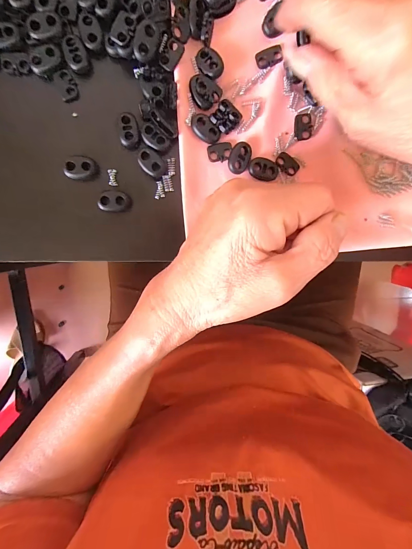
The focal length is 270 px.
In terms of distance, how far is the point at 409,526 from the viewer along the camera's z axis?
0.155m

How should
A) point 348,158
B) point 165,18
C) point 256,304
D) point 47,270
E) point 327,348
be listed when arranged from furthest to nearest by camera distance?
point 47,270 → point 327,348 → point 348,158 → point 165,18 → point 256,304

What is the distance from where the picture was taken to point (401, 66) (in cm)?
11.1

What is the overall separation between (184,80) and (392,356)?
0.748 m

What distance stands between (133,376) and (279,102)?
0.215 meters

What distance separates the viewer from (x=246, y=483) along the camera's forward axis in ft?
0.595

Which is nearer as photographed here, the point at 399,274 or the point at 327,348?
the point at 327,348

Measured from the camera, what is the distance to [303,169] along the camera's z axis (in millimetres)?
198

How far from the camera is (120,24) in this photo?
0.535 ft

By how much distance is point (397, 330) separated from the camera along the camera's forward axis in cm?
102.2

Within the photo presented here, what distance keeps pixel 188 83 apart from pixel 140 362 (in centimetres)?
18.8

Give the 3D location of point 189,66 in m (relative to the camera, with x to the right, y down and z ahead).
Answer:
(-0.011, -0.140, 0.180)

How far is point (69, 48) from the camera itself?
0.173 metres

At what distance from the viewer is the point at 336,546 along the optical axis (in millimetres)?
158

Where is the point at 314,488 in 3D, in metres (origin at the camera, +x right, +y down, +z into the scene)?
(0.072, 0.143, 0.179)

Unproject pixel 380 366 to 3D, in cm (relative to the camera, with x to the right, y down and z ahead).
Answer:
(37.5, 19.8, 57.6)

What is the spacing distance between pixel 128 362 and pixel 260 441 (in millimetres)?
125

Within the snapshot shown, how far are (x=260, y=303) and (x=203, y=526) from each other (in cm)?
14.0

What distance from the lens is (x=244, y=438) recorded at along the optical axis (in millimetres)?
213

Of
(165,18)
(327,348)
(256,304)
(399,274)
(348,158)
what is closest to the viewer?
(256,304)

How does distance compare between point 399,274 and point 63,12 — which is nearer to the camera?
point 63,12

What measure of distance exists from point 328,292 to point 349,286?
41 millimetres

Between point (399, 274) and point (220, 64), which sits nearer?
point (220, 64)
